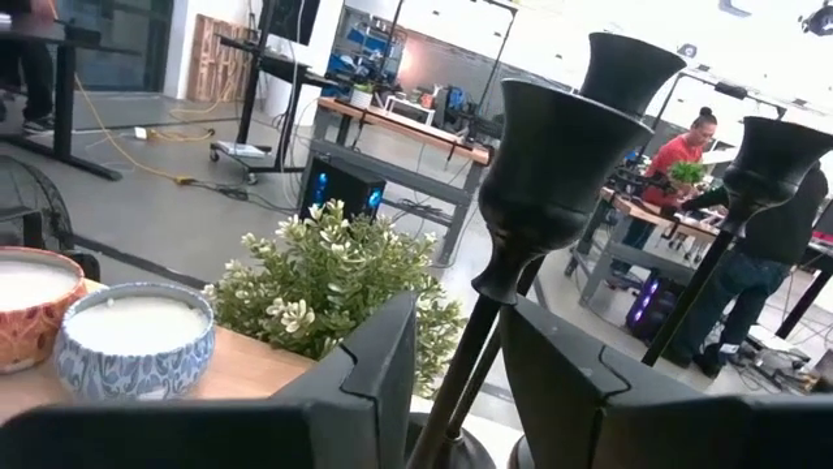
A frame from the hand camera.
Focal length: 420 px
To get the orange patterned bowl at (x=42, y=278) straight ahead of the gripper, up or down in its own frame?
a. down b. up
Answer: a.
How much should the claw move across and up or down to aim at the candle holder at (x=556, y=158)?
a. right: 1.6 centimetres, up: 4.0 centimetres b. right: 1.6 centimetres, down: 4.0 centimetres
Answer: a.
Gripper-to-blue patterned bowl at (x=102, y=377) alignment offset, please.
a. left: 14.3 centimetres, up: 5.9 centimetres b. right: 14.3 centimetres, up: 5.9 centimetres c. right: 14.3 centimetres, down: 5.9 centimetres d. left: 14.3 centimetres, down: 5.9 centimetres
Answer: d.
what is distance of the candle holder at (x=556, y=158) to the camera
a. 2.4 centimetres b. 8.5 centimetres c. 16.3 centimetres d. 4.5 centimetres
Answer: b.
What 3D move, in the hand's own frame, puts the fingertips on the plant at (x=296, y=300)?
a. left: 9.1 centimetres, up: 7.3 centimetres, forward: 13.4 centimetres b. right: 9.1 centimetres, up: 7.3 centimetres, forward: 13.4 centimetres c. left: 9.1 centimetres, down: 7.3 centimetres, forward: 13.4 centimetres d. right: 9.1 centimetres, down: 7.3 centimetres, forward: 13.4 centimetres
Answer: c.
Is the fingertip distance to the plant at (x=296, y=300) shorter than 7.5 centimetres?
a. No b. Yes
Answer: a.
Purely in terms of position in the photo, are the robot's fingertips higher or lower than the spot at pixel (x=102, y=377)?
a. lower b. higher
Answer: b.
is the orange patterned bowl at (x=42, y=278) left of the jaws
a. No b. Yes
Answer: b.
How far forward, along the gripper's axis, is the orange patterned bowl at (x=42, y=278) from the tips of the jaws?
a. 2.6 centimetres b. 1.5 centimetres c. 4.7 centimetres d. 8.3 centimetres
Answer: d.
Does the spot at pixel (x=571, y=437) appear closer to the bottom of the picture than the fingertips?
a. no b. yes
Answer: b.
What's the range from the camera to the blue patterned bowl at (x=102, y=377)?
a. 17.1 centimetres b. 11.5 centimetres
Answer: a.
